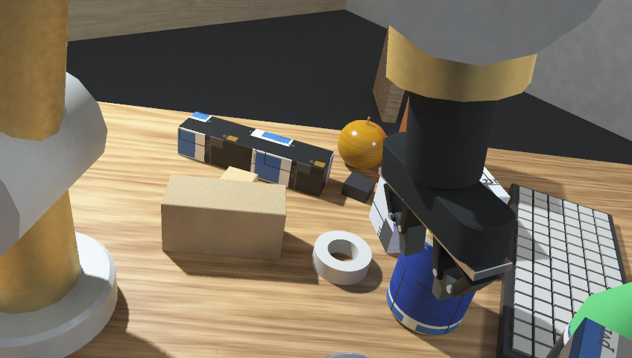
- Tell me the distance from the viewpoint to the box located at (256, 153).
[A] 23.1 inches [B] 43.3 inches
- [A]
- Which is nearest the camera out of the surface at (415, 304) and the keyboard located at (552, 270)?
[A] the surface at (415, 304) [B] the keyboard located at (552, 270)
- [A]
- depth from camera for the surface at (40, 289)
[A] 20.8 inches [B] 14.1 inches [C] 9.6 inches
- [B]
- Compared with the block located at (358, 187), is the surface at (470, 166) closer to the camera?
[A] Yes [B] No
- [A]
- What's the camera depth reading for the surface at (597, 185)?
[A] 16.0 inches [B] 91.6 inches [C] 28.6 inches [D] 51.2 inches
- [C]
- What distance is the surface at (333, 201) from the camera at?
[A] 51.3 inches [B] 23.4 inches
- [B]
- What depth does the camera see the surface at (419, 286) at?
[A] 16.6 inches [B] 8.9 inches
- [A]
